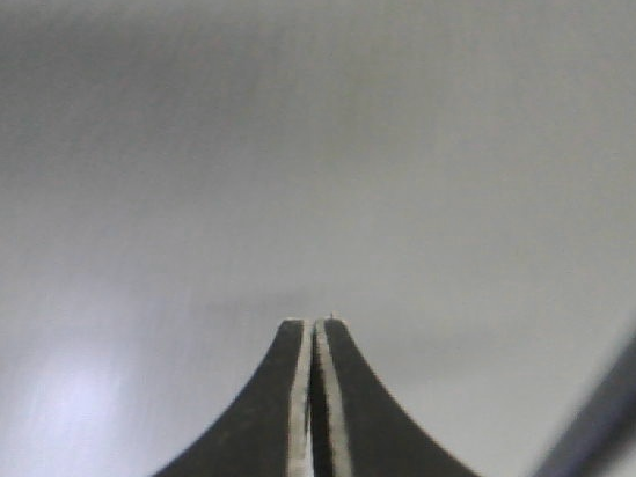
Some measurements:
The estimated depth of the spot at pixel <279, 462> from the camera is three inches.
The spot at pixel <620, 250> appears at a camera distance of eight inches.
The distance from the camera to the spot at pixel <490, 146> is seven inches.
The spot at pixel <538, 217> is at a depth of seven inches.
The spot at pixel <96, 5> sits five inches from the camera.
The camera sees the spot at pixel <228, 15> at a depth of five inches.
Along the camera's viewing axis, the spot at pixel <592, 141> is seven inches out.
